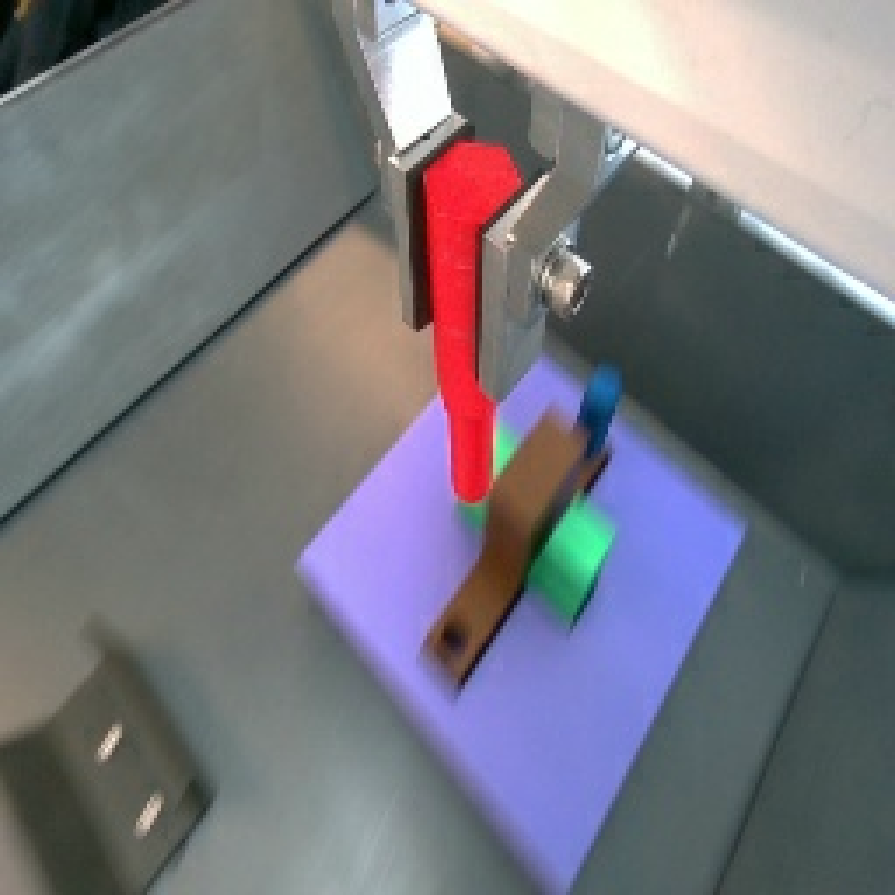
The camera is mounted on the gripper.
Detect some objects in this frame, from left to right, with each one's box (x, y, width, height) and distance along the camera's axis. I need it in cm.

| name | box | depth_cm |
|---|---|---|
| black metal bracket | [0, 626, 210, 269] | 36.5 |
| purple board | [297, 360, 448, 532] | 33.8 |
| brown bracket | [423, 413, 185, 272] | 32.4 |
| blue peg | [577, 364, 45, 94] | 36.1 |

